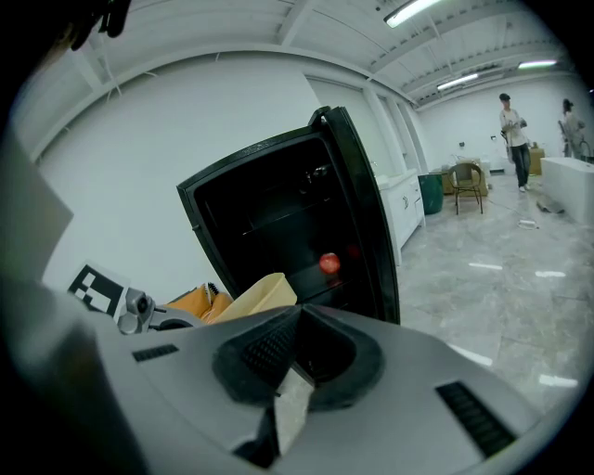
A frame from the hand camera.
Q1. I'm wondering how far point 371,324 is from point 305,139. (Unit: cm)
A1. 32.4 cm

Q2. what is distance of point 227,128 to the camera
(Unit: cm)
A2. 85.6 cm

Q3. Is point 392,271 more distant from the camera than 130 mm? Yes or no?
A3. Yes

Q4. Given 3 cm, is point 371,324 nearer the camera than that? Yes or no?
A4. No

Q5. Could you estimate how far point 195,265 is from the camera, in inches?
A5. 33.3 in

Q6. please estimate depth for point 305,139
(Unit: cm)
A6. 26.3 cm

